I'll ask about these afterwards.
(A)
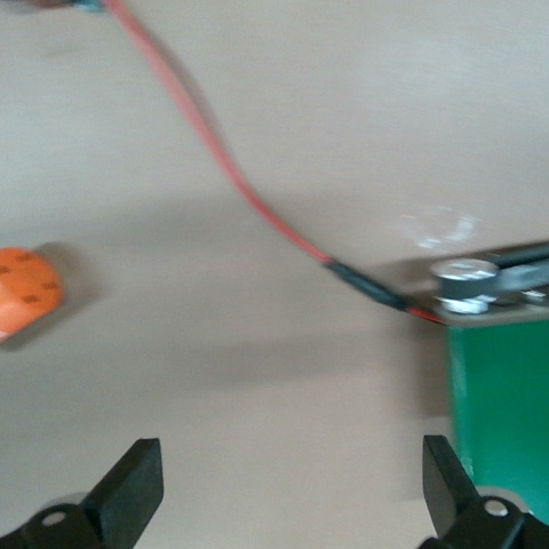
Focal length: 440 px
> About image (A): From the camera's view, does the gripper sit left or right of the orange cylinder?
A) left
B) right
B
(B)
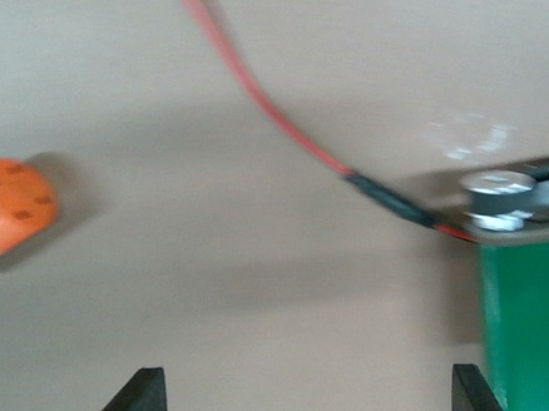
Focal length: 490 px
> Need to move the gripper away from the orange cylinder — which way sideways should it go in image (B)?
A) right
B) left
A
